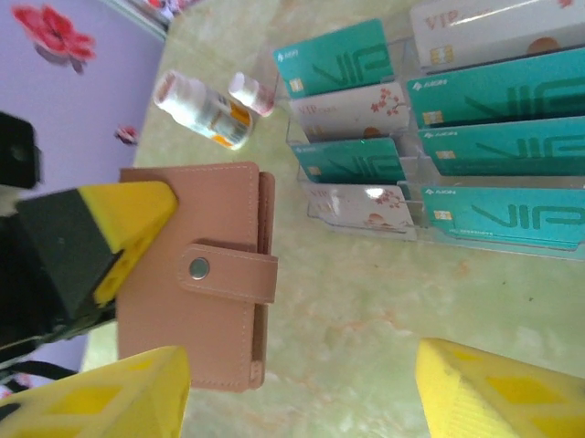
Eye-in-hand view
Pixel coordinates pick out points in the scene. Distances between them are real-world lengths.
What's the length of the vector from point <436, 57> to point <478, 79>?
2.8 centimetres
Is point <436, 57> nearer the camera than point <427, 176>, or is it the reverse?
Point <436, 57>
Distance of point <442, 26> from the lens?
18.3 centimetres
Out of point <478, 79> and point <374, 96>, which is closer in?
Point <478, 79>
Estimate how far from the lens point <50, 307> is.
16.2 centimetres
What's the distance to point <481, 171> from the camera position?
22.3 centimetres
